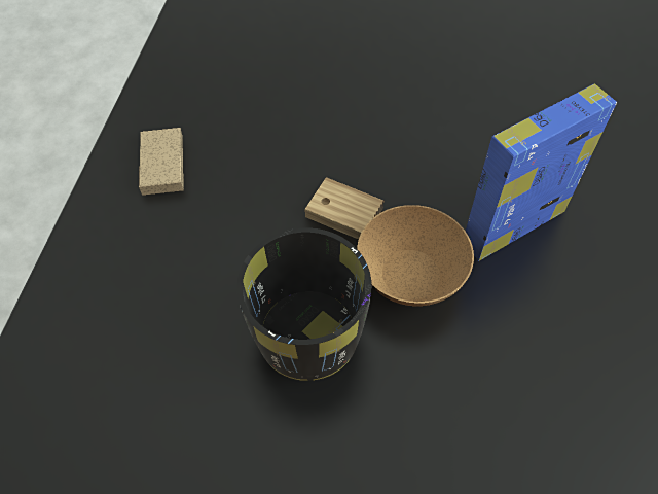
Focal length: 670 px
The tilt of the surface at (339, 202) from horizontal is 0°.
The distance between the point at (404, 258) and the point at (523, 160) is 6 inches.
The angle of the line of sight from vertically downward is 33°.
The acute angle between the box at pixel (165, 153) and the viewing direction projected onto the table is 7°.
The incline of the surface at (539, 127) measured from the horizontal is 0°.
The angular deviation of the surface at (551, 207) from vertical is 0°.
